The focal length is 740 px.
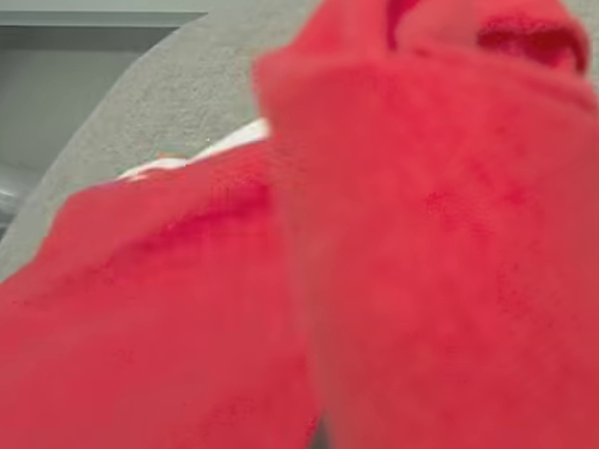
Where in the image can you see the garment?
(166, 403)

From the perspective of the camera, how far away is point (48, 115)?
79.6 centimetres

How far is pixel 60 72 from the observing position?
82.7cm

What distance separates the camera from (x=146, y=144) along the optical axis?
0.259 m

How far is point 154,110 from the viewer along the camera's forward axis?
10.59 inches

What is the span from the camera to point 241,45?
278 mm

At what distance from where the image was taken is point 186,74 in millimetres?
275
